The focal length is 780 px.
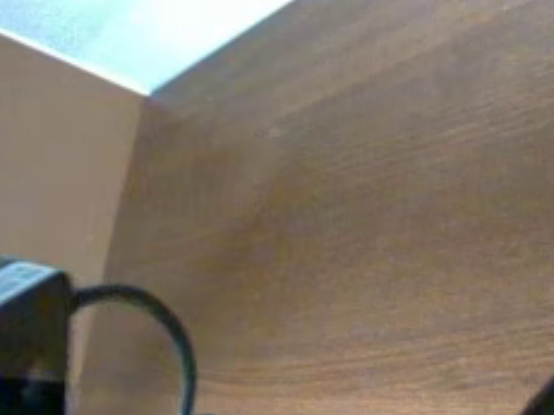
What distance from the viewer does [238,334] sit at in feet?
2.38

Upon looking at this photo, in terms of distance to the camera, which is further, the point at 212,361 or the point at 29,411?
the point at 212,361

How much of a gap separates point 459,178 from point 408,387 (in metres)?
0.15

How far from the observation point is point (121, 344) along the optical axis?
0.94 meters

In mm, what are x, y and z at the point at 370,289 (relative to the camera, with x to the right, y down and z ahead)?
(72, 62, 585)

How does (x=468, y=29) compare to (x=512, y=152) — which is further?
(x=468, y=29)

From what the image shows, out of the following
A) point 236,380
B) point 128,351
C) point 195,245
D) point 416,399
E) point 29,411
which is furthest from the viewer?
point 128,351

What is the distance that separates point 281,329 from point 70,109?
0.54m

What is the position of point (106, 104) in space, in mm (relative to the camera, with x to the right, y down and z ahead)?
(-224, -137, 1103)

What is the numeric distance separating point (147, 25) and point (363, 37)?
34.9cm

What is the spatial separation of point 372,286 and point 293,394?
0.377 feet

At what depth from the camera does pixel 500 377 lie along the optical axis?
452 mm

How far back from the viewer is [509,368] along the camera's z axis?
449 mm

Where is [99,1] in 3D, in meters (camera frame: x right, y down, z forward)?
(-0.197, -0.233, 0.938)

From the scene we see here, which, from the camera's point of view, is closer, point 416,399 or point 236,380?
point 416,399

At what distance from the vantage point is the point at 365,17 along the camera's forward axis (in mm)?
716

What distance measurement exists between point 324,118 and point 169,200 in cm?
30.4

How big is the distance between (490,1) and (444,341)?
25.9 cm

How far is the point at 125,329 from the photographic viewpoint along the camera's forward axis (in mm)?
936

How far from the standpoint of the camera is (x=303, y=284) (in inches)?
26.14

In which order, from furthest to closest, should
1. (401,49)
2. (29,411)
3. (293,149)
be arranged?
(293,149)
(401,49)
(29,411)

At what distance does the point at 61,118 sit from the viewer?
1.06 m

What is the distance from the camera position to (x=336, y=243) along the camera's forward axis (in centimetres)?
64.1
